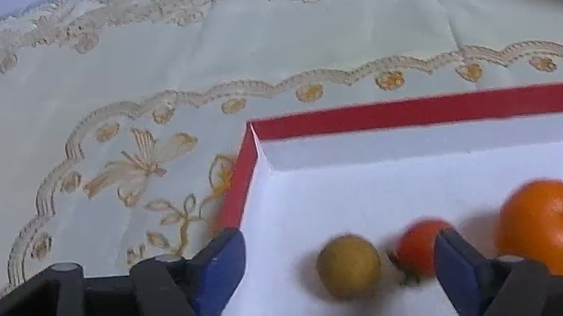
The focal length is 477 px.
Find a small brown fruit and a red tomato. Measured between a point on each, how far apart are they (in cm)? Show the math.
Small brown fruit: at (347, 266), depth ~ 17.9 cm
Red tomato: at (421, 244), depth ~ 17.9 cm
Difference across the image ~ 3.0 cm
Depth difference = 17.9 - 17.9 = 0.0 cm
Total distance = sqrt(difference across the image**2 + depth difference**2) = sqrt(3.0**2 + 0.0**2) = 3.0 cm
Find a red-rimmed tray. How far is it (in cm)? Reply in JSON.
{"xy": [481, 104], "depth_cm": 22.8}
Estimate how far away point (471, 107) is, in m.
0.23
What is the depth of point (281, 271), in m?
0.21
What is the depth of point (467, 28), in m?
0.34
